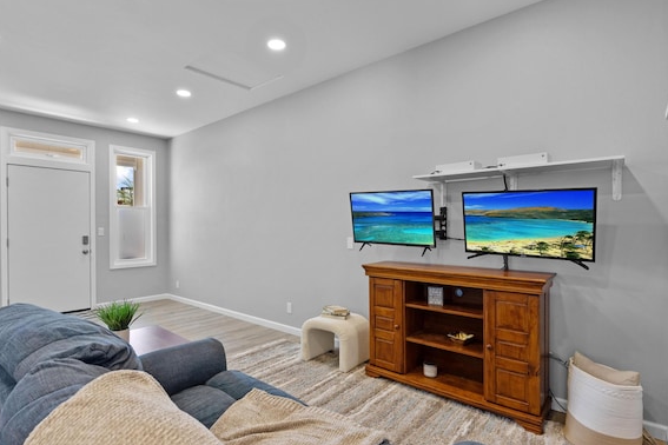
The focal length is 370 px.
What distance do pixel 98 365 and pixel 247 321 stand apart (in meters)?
3.65

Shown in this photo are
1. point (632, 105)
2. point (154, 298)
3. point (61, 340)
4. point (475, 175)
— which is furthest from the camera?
point (154, 298)

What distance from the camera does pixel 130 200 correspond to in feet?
19.5

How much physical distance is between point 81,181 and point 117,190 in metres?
0.51

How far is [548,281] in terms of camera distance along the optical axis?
238cm

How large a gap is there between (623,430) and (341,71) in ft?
11.3

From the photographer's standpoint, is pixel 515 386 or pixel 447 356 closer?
pixel 515 386

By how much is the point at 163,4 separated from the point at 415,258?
8.88ft

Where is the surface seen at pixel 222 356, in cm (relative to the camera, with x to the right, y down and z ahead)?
(-61, 73, 202)

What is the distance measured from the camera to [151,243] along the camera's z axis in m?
6.11

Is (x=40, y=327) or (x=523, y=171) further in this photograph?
(x=523, y=171)

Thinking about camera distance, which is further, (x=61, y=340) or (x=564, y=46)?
(x=564, y=46)

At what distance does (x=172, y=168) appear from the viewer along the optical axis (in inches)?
244

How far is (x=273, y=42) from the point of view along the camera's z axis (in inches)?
124

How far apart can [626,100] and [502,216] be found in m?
0.98

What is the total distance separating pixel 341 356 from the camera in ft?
10.5

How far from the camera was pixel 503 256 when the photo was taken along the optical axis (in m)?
2.70

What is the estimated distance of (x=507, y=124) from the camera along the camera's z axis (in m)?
2.76

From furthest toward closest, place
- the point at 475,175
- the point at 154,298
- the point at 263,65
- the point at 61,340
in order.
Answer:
the point at 154,298
the point at 263,65
the point at 475,175
the point at 61,340

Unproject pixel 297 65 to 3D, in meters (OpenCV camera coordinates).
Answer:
(-0.35, -1.49, 3.55)

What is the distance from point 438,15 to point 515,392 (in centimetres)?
266

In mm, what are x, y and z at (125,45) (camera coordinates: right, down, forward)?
(-1749, -1483, 3129)

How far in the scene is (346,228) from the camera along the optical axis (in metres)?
3.75
